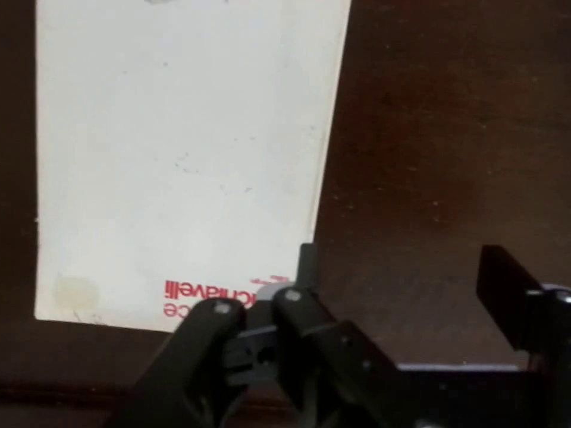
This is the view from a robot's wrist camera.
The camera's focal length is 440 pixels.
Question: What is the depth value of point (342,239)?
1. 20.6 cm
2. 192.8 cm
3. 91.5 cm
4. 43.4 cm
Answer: 1

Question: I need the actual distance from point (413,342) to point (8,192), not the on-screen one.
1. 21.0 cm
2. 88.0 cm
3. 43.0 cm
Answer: 1

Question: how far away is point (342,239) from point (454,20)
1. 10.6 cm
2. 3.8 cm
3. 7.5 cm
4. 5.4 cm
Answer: 1

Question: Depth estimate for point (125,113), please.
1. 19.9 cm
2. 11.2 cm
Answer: 1

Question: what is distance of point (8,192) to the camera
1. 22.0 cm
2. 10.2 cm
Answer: 1

